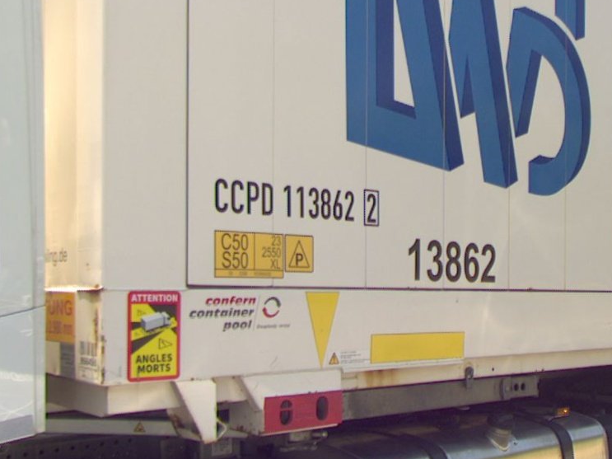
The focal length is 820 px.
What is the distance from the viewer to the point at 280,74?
2.74m

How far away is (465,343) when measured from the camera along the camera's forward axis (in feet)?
10.5

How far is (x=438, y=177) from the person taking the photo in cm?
317

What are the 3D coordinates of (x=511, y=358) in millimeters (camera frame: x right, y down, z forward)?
(894, 543, 3503)

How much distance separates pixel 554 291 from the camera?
3.60 metres

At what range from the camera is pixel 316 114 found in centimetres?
281

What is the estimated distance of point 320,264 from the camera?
9.09 feet

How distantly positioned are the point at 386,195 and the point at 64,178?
1.15m

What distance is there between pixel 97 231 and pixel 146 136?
0.31 meters

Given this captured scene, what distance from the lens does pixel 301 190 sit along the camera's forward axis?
108 inches

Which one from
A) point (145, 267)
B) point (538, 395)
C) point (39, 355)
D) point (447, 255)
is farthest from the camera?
point (538, 395)

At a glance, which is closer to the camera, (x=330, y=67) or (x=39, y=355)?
(x=39, y=355)

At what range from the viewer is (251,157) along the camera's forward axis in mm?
2651

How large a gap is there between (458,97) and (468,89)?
61mm

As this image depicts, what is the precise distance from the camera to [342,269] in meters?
2.83

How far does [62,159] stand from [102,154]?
0.41 ft

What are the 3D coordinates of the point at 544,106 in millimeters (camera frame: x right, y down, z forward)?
(1048, -516, 3579)

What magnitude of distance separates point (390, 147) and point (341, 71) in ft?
1.09

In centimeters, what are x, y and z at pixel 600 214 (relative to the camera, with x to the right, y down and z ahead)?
(140, -7, 384)

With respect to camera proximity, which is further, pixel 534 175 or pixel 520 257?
pixel 534 175

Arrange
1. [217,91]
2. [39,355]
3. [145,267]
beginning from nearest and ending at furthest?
[39,355], [145,267], [217,91]

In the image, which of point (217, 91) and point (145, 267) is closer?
point (145, 267)

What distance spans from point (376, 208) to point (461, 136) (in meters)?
0.57
